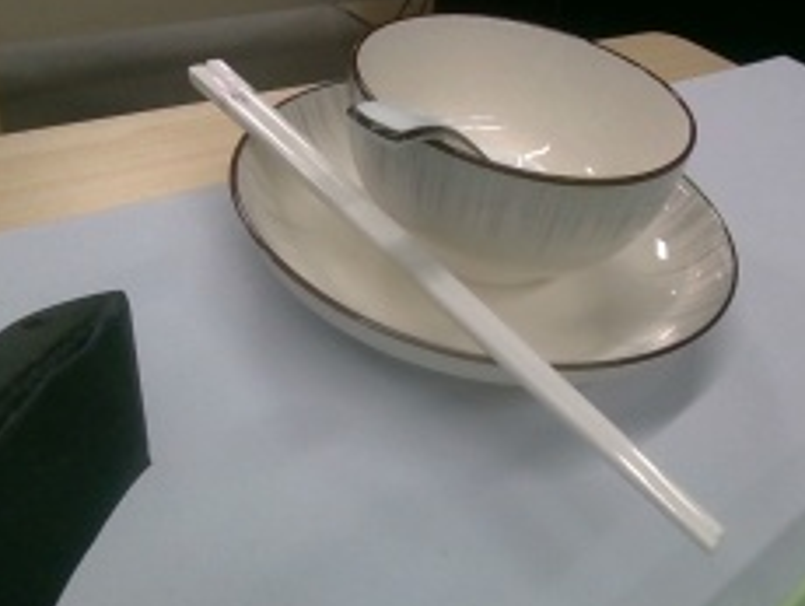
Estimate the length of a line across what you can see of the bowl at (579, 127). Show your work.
Actual size ≈ 10.7 cm
Edge pixels: (351, 148), (691, 148)
Size in the image = 691 - 351 = 340 px
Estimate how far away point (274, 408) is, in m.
0.218
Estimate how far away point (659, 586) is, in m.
0.195
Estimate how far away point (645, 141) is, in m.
0.262
